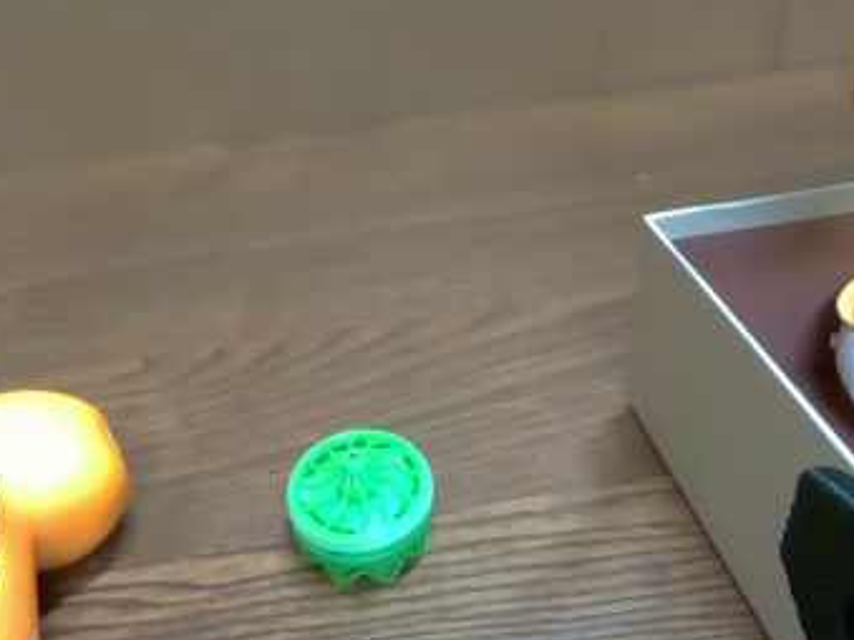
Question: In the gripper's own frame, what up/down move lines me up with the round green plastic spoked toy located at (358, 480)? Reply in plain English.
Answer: In the end effector's frame, the vertical correction needed to align with the round green plastic spoked toy located at (358, 480) is 141 millimeters down.

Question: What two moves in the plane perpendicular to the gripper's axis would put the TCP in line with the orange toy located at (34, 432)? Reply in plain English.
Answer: The in-plane displacement from the gripper axis to the orange toy located at (34, 432) amounts to 120 millimeters left and 118 millimeters down.

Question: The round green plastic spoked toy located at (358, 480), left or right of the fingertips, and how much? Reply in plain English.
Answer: The left/right displacement of the round green plastic spoked toy located at (358, 480) relative to the tool tip is 11 millimeters left.

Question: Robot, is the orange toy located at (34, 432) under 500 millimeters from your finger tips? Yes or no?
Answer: Yes.

